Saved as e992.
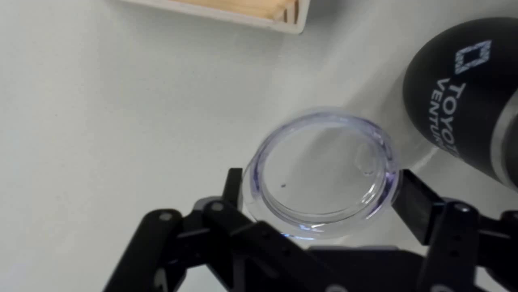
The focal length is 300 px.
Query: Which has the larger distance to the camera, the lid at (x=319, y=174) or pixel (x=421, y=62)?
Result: the lid at (x=319, y=174)
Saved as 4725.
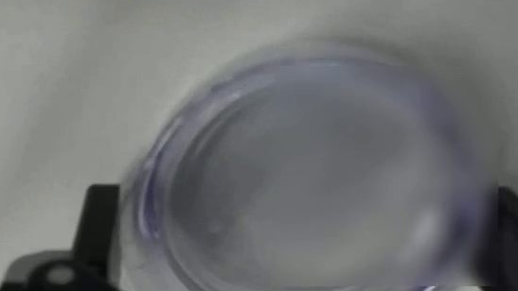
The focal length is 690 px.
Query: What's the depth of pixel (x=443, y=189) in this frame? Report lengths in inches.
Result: approximately 7 in
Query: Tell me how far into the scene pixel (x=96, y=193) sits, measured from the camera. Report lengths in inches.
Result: approximately 6 in
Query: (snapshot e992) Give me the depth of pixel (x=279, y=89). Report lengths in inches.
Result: approximately 9 in
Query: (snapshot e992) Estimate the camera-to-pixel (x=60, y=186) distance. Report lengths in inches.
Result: approximately 10 in
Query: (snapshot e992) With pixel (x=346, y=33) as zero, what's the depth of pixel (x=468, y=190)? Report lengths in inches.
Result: approximately 3 in
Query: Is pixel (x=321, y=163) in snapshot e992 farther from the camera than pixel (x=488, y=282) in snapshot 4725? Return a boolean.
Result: true
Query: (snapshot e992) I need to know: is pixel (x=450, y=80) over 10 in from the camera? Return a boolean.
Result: false
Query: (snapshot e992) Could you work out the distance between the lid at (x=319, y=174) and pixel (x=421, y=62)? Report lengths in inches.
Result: approximately 5 in
